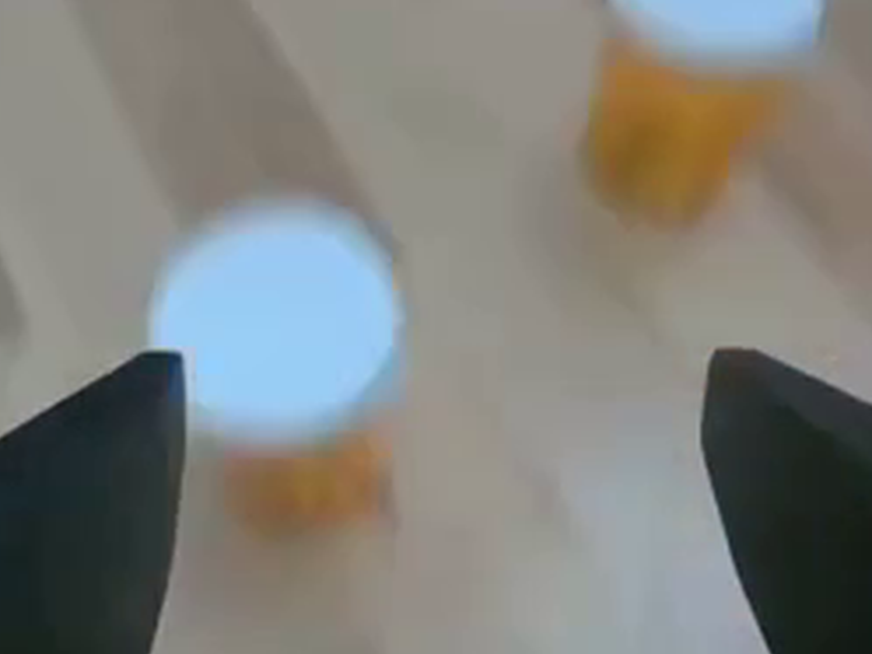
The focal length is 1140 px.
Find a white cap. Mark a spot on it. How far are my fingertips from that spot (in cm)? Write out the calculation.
Where the fingertips would meet: pixel (451, 392), depth ≈ 10.9 cm
White cap: pixel (278, 316), depth ≈ 20.1 cm
Forward = object depth - fingertip depth = 20.1 - 10.9 = 9.2 cm
Right of the fingertips ≈ -2.2 cm
Down from the fingertips ≈ 0.2 cm
Straight-line distance = √(forward² + right² + down²) = √(9.2² + (-2.2)² + 0.2²) = 9.5 cm
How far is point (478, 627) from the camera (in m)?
0.233
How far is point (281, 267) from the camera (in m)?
0.207
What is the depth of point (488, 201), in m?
0.289
